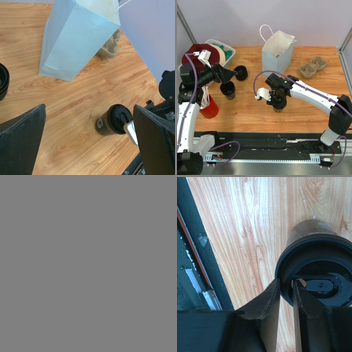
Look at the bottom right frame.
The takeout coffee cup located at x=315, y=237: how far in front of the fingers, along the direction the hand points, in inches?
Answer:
Looks like 0.8 inches.
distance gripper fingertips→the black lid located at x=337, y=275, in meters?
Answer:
Roughly 0.048 meters.
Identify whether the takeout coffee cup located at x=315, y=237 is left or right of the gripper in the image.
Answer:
It's right for the takeout coffee cup located at x=315, y=237.
